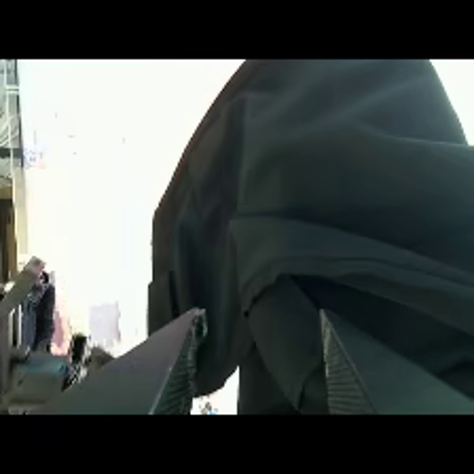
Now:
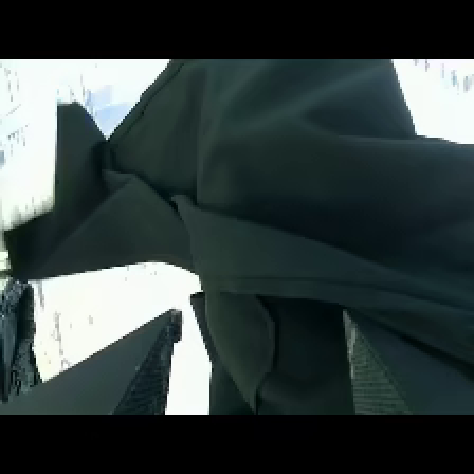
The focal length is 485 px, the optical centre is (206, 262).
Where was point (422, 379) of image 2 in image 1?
on the gripper
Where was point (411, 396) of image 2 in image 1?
on the gripper
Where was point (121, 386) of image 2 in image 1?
on the gripper
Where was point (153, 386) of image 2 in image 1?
on the gripper
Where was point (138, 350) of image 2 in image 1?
on the gripper
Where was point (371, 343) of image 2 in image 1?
on the gripper
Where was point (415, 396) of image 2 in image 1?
on the gripper
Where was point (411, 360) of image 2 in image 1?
on the gripper
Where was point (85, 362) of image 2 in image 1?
on the gripper
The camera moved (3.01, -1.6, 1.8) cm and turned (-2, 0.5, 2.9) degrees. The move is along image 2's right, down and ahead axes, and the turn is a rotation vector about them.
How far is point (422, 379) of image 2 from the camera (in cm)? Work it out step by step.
In image 1: it moves with the camera, so can't triangulate
Depth by eye ≈ 11.2 cm
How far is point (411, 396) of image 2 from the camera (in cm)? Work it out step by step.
In image 1: it moves with the camera, so can't triangulate
Depth by eye ≈ 11.1 cm
